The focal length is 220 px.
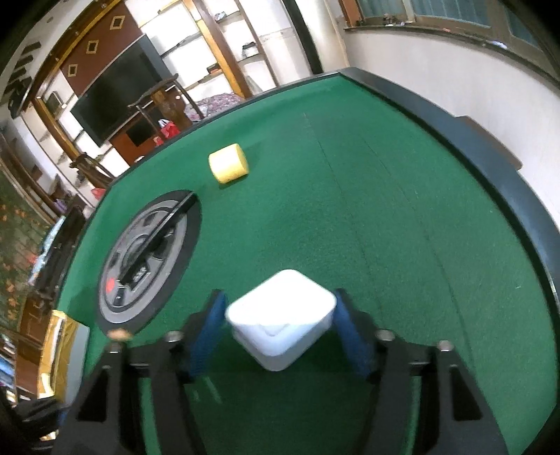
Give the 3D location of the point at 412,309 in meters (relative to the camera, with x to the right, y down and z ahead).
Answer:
(0.078, 0.043, 0.104)

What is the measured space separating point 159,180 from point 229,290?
0.325m

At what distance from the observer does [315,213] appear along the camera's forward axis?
17.4 centimetres

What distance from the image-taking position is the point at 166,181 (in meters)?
0.346

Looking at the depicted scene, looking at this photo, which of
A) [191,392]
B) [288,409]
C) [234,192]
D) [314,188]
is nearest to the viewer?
[288,409]

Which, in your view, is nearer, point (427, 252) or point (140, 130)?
point (427, 252)

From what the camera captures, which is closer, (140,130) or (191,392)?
(191,392)

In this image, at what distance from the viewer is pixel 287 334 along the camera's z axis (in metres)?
0.093

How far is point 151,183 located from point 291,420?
1.505 ft

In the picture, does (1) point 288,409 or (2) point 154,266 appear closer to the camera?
(1) point 288,409

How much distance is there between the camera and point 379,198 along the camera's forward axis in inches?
6.26

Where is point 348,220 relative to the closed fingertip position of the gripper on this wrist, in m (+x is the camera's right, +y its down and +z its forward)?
(0.052, -0.048, 0.029)

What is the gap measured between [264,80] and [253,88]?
0.129 meters

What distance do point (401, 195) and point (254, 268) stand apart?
131 millimetres

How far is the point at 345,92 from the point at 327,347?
39.5 centimetres

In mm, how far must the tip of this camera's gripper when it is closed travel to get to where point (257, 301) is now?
25

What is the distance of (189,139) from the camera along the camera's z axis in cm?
46.1

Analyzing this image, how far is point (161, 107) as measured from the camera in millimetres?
1126

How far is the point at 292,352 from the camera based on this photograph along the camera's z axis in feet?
0.313

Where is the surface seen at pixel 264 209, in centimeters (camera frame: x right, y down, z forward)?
(-1.3, -2.4, 19.9)

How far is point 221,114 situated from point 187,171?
24.9cm

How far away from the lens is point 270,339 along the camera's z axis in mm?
92

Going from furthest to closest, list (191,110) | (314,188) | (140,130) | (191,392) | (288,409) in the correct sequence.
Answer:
(140,130)
(191,110)
(314,188)
(191,392)
(288,409)

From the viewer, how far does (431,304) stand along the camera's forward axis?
0.327 ft

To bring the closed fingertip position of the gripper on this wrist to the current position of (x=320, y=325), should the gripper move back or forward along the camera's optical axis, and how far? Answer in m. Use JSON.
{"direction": "back", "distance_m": 0.027}

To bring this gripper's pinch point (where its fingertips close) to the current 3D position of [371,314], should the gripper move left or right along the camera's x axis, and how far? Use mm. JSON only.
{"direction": "right", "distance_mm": 53}

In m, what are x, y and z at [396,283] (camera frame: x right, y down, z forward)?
(0.072, 0.030, 0.117)
